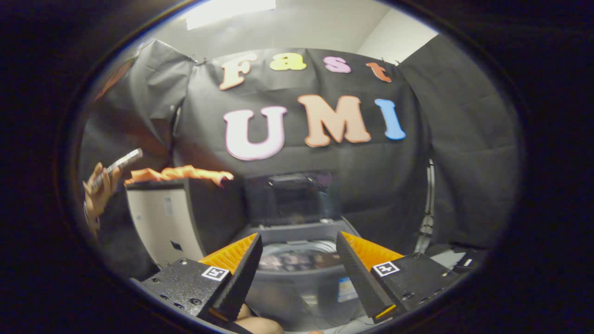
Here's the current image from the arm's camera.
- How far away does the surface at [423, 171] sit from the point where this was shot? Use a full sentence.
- From where the picture was taken, the surface at [423, 171] is about 72 cm away.
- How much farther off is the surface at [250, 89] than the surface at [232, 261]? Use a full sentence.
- Depth-wise, the surface at [250, 89] exceeds the surface at [232, 261] by 57 cm.
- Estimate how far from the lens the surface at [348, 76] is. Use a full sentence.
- Along the camera's viewing axis, the surface at [348, 76] is 72 cm out.
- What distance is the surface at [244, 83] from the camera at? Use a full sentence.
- The range from the camera to the surface at [244, 83] is 66 cm.
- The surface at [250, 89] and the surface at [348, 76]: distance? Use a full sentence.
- Taking depth into account, the surface at [250, 89] and the surface at [348, 76] are 59 cm apart.
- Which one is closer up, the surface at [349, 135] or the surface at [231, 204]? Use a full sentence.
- Between the surface at [349, 135] and the surface at [231, 204], the lens is nearest to the surface at [231, 204].
